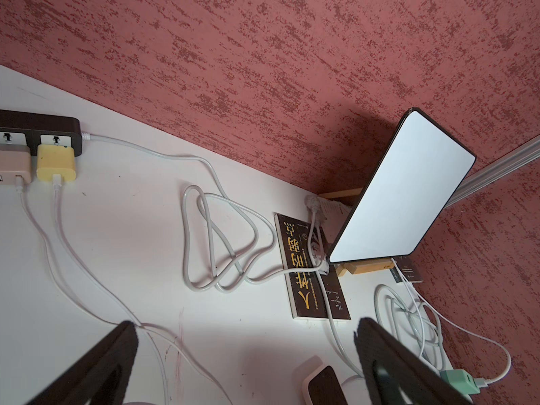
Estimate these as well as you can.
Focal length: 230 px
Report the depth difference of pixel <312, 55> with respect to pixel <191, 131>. -75 millimetres
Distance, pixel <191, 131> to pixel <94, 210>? 253 millimetres
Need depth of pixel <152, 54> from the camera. 371 millimetres
